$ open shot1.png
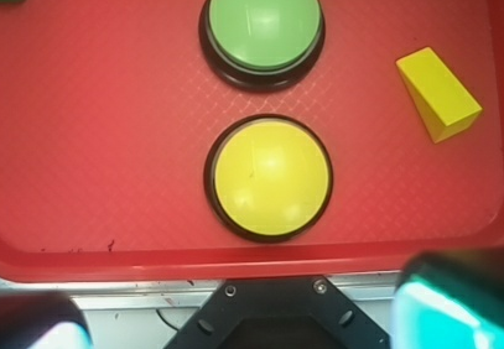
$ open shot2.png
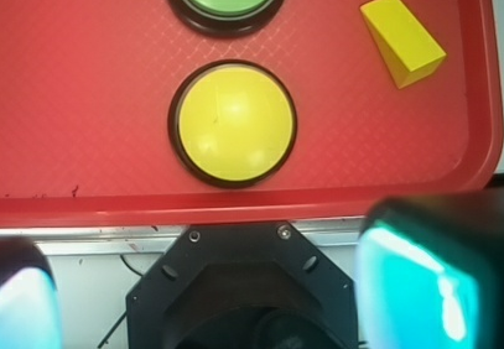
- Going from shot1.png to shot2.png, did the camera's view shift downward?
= yes
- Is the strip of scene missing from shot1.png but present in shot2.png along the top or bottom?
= bottom
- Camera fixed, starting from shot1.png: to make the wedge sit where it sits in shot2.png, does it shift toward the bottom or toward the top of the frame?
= toward the top
